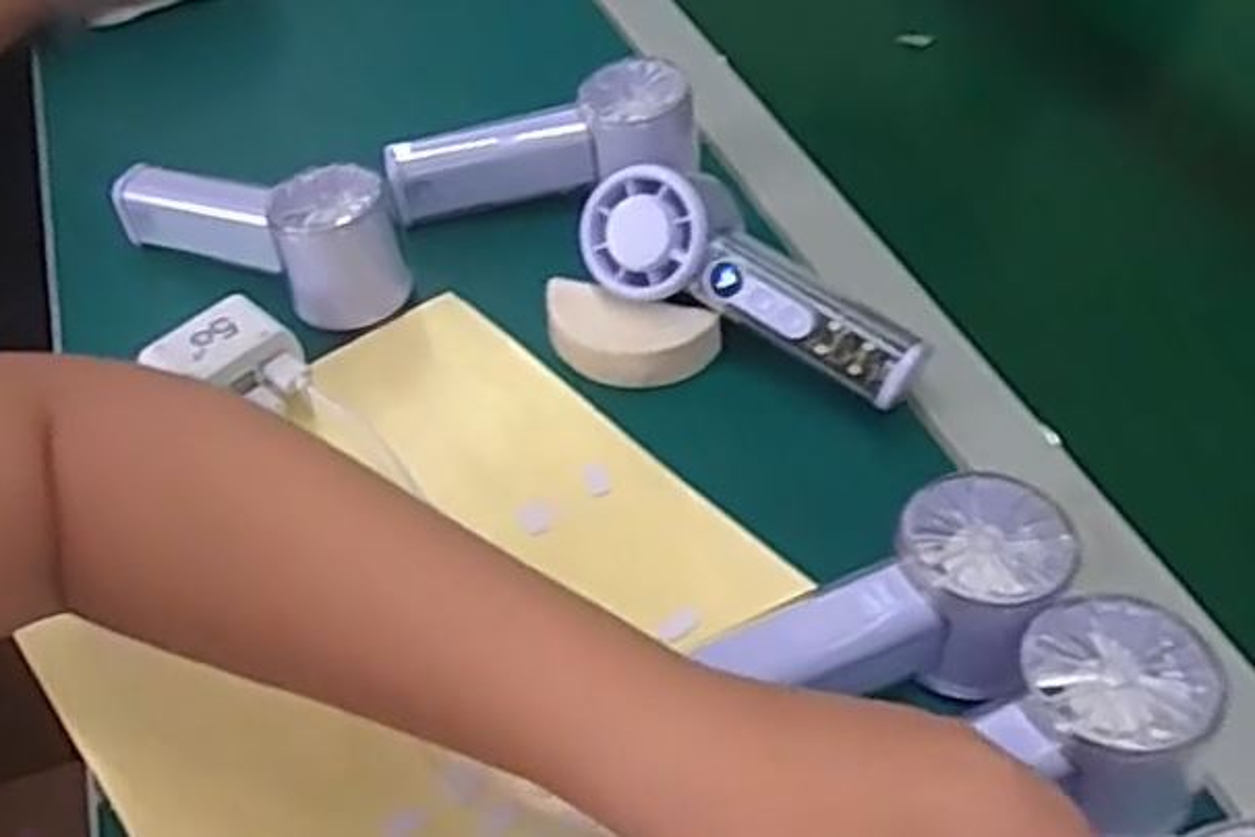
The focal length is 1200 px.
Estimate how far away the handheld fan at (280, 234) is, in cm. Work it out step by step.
Edge pixels: (125, 232), (397, 232)
Real span ≈ 13.2 cm
Apparent span = 397 - 125 = 272 px
Distance from the camera = focal length * real span / apparent span = 1200 * 13.2 / 272 = 58.2 cm
